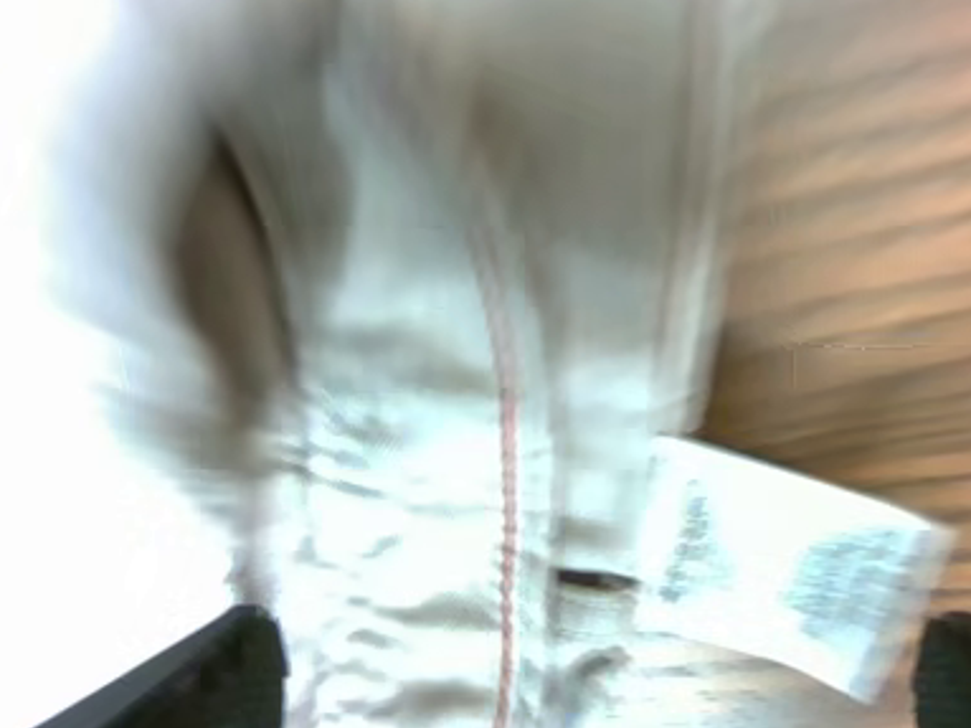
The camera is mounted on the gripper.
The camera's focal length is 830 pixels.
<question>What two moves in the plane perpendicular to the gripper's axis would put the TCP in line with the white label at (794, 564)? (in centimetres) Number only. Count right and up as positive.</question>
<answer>[3.5, -2.3]</answer>
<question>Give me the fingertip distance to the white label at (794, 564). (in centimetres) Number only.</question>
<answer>6.1</answer>
